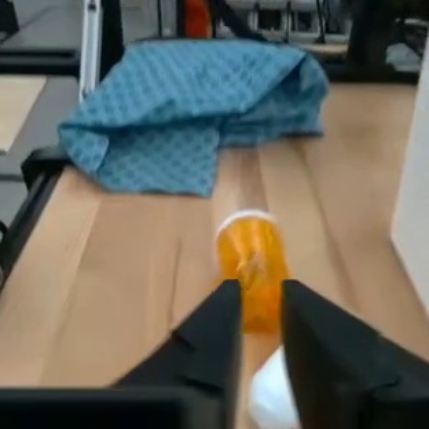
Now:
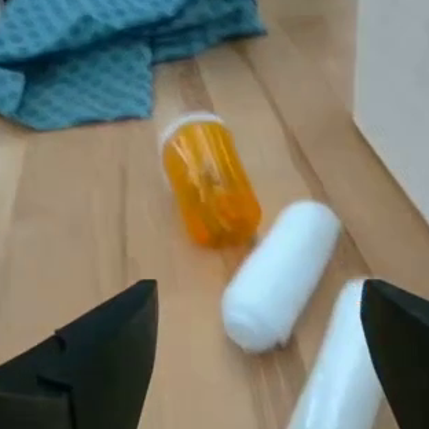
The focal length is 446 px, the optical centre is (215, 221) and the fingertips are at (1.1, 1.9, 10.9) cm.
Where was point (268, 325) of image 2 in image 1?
[286, 413]
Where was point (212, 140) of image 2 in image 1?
[263, 237]
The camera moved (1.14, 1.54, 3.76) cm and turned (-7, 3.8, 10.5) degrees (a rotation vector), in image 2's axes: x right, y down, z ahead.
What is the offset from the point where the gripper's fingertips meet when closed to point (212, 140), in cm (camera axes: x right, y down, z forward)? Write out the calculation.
Same point in image 1: (263, 237)
Lens distortion: small
Corrected for the turn = (263, 237) rotated by (7, -3.8, -10.5) degrees = (231, 176)
Shift in y = 176 - 140 = 36 px
Pixels from centre = 176 - 221 = -45 px
Depth = (focal length * move down - pixels from centre * move ahead) / shift = (446 * 1.54 - (-45) * 3.76) / 36 = (686.84 - (-169.2)) / 36 = 856.04 / 36 = 23.8 cm
Right of the camera = (x - centre x) * depth / focal length = (212 - 215) * 23.8 / 446 = -0.2 cm
Down from the camera = (y - centre y) * depth / focal length = (140 - 221) * 23.8 / 446 = -4.3 cm
From the fingertips = (right, down, depth) - fingertips = (-0.2, -4.3, 23.8) - (1.1, 1.9, 10.9) = (-1.3, -6.2, 12.9) cm
Would the fingertips close on that exact spot? no
